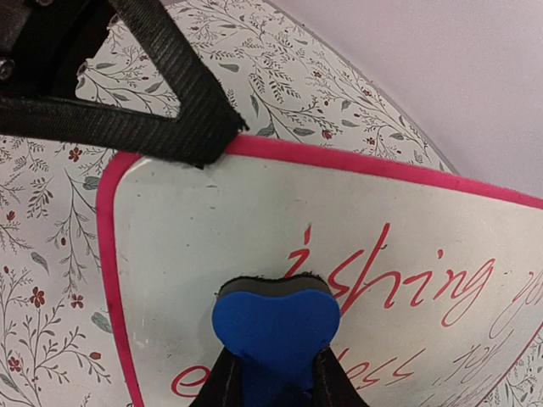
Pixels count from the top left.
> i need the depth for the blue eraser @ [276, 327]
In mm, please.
roughly 77 millimetres
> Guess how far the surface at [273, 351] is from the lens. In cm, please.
roughly 7.7 centimetres
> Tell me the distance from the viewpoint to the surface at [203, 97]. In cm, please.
roughly 6.5 centimetres
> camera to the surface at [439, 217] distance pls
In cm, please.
roughly 9.7 centimetres
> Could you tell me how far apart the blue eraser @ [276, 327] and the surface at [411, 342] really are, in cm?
roughly 9.3 centimetres
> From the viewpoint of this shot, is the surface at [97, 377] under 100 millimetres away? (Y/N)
N
